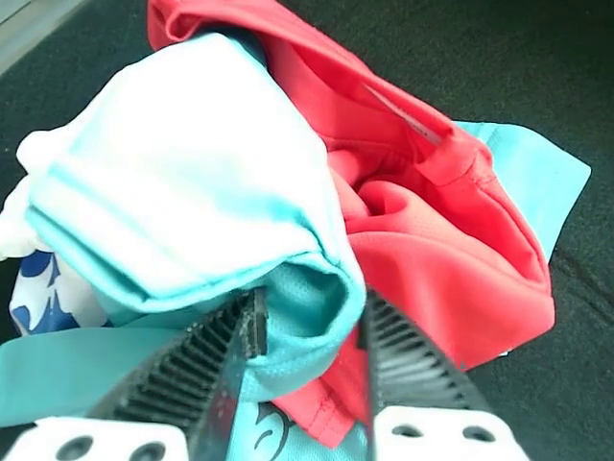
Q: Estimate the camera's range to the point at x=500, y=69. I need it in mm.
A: about 299 mm
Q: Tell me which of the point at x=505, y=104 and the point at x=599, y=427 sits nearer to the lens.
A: the point at x=599, y=427
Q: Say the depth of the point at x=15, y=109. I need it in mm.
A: about 329 mm
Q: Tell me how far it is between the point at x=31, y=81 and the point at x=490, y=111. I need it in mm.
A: about 336 mm
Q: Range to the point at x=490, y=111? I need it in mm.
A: about 290 mm
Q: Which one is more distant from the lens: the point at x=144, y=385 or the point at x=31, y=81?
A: the point at x=31, y=81
